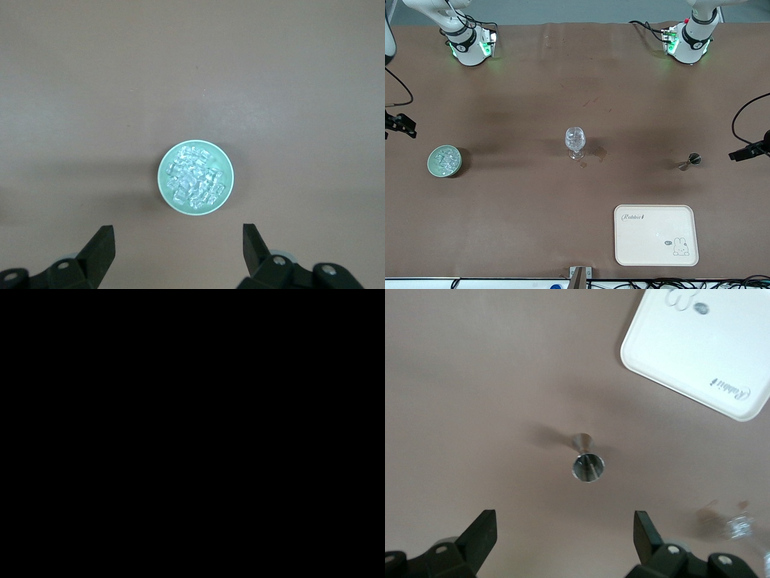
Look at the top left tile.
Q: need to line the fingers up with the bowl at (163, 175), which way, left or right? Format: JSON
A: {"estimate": "left"}
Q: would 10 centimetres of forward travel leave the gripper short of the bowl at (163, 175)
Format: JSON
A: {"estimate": true}
